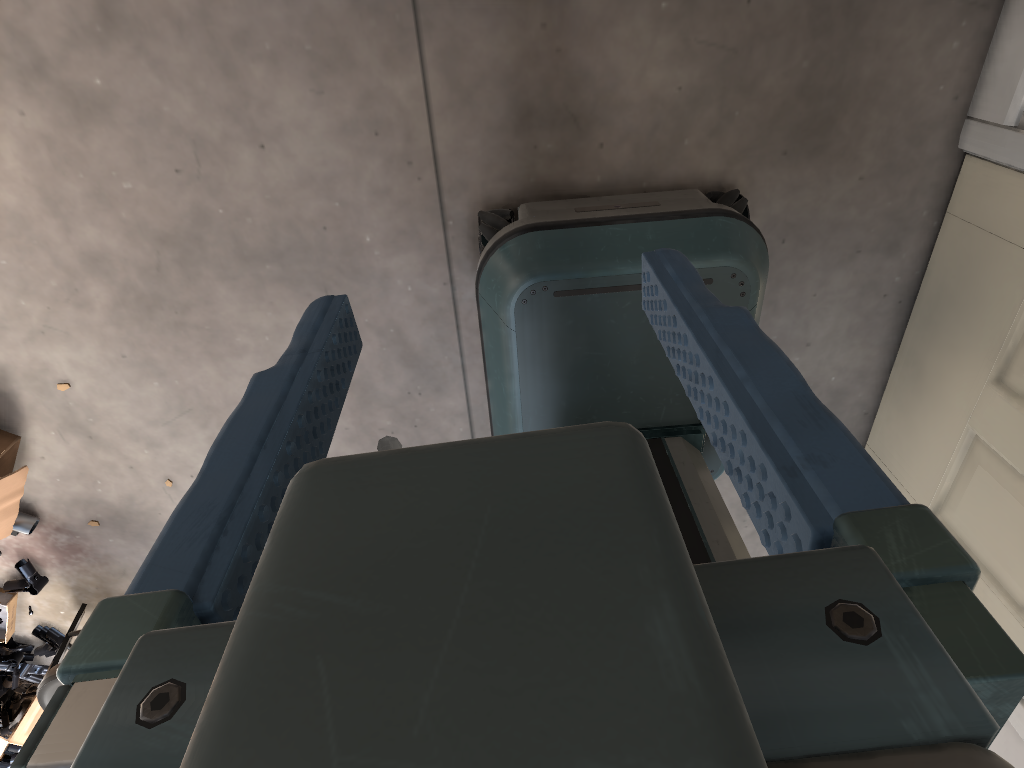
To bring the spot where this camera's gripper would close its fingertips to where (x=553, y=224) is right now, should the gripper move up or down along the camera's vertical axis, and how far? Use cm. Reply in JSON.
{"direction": "up", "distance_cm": 22.5}

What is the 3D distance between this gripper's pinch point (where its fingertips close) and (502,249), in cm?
78.0

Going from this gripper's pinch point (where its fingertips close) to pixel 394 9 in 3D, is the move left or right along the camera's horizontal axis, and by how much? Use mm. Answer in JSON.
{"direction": "left", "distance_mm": 176}

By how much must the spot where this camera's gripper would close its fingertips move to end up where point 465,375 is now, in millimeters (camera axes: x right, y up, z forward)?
(-97, -5, 1119)

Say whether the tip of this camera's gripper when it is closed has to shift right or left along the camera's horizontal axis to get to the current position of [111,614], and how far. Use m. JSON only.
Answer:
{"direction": "left", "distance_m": 0.048}

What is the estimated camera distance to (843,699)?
0.165 ft

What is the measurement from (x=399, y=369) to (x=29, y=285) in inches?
27.90

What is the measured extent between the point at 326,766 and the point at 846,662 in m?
0.05

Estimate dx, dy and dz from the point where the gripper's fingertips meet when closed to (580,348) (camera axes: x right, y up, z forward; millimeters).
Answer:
(115, 34, 792)

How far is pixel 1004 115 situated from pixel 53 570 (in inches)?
90.31

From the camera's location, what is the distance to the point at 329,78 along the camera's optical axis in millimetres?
957

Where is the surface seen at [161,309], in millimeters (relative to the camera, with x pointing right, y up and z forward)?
(-690, 147, 1166)

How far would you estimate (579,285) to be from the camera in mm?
898

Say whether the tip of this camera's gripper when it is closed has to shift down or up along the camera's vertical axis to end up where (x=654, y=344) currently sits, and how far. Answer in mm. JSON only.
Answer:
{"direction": "up", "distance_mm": 40}

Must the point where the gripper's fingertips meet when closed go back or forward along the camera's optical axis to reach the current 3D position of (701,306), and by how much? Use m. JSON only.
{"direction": "back", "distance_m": 0.037}

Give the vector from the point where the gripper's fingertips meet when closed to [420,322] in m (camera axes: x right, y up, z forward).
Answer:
(-0.183, 0.102, 1.042)

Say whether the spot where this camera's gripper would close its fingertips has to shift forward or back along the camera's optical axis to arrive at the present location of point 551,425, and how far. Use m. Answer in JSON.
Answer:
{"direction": "forward", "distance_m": 0.877}

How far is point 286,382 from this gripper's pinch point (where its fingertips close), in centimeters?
6.4

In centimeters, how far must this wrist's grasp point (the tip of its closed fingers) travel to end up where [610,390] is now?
85.9

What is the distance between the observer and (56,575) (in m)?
1.57
